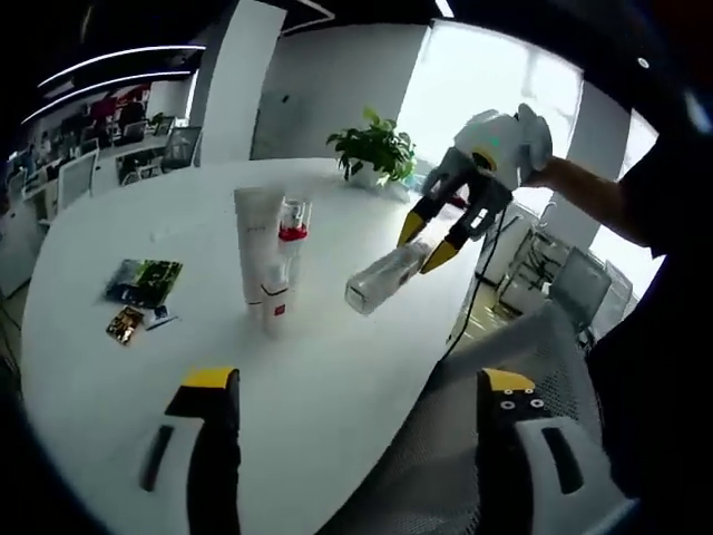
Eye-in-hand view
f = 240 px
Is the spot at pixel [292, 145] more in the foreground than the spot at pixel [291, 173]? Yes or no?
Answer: no
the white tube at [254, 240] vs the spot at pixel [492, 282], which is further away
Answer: spot at pixel [492, 282]
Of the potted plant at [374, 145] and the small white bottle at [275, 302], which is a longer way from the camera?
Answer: potted plant
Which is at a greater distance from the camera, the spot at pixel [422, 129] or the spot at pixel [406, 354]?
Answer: spot at pixel [422, 129]
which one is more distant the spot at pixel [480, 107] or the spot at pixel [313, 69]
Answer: spot at pixel [313, 69]
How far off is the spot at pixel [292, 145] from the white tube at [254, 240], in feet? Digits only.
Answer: 10.8
